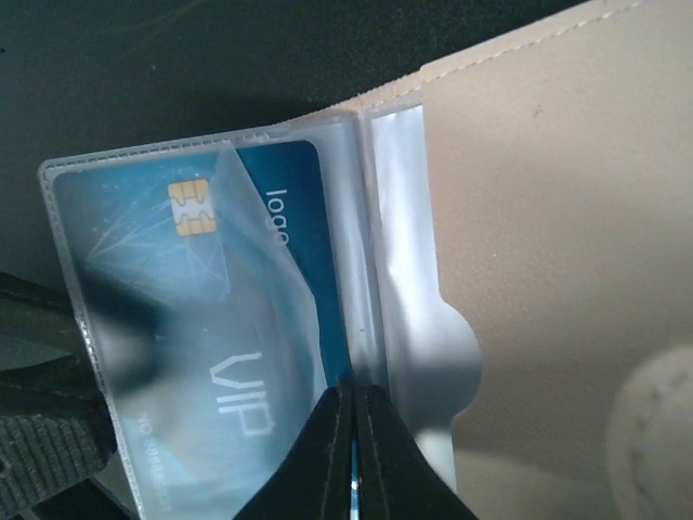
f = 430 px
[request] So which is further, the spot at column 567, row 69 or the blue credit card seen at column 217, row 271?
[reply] The blue credit card seen at column 217, row 271.
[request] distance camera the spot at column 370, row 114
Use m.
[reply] About 0.085 metres.
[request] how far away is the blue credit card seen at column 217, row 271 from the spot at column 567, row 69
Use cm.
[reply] About 7.7 centimetres.
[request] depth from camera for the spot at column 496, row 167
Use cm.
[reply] About 7.6 centimetres.
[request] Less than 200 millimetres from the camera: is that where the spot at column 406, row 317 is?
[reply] Yes.
